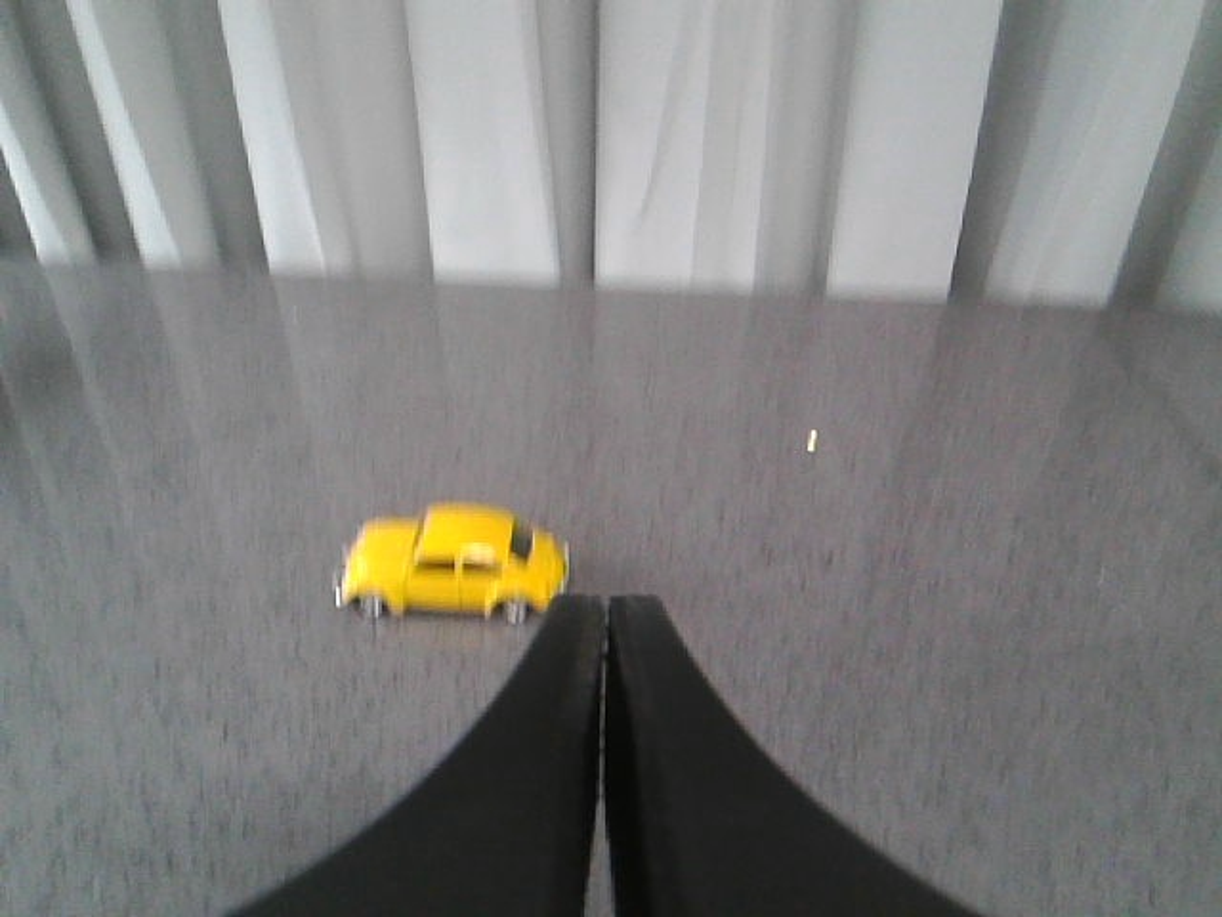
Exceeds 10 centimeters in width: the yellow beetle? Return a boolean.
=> False
